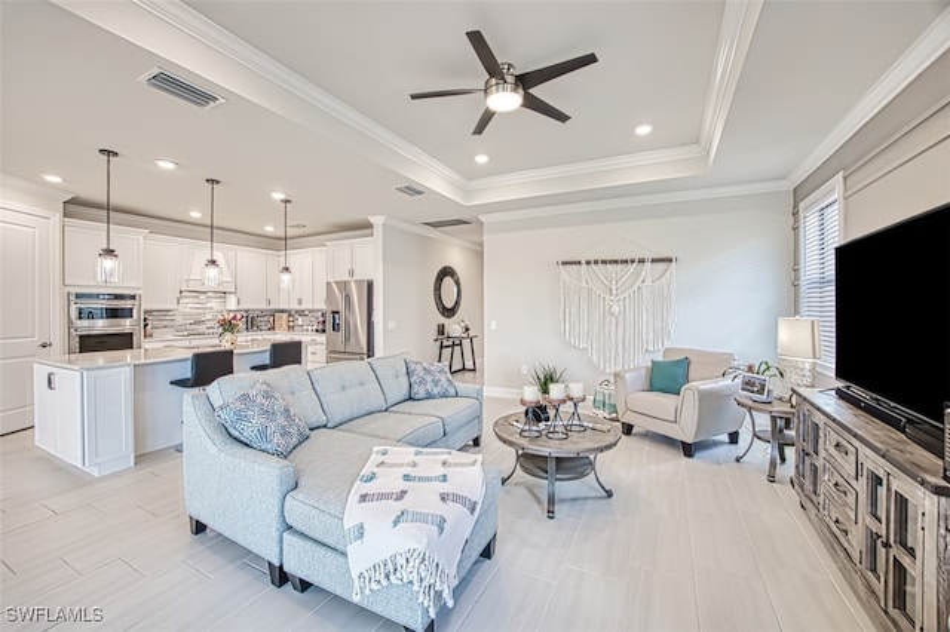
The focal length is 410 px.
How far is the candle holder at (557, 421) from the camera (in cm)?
286.4
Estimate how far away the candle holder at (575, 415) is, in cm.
295.7
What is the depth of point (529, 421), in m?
2.921
